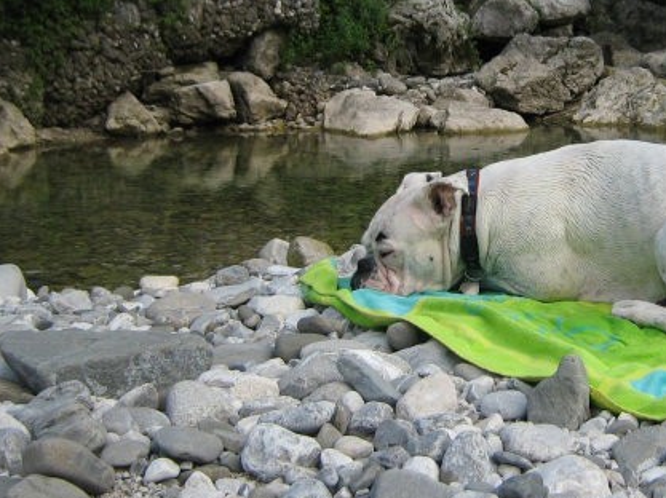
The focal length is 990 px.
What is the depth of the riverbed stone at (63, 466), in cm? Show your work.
Edge pixels: (24, 449), (115, 478)
Physical size ~ 29.9 cm
Size in pixels = sqrt((115 - 24)**2 + (478 - 449)**2) = 96 px
Distance = focal length * physical size / size in pixels = 990 * 29.9 / 96 = 308.3 cm
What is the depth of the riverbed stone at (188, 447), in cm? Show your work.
Edge pixels: (152, 437), (223, 450)
Physical size ~ 24.6 cm
Size in pixels = sqrt((223 - 152)**2 + (450 - 437)**2) = 72 px
Distance = focal length * physical size / size in pixels = 990 * 24.6 / 72 = 338.2 cm
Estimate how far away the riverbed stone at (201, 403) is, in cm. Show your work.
Edge pixels: (165, 408), (237, 408)
Physical size ~ 27.3 cm
Size in pixels = 237 - 165 = 72 px
Distance = focal length * physical size / size in pixels = 990 * 27.3 / 72 = 375.4 cm
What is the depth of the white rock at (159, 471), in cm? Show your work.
Edge pixels: (143, 476), (179, 467)
Physical size ~ 12.5 cm
Size in pixels = sqrt((179 - 143)**2 + (476 - 467)**2) = 37 px
Distance = focal length * physical size / size in pixels = 990 * 12.5 / 37 = 334.5 cm
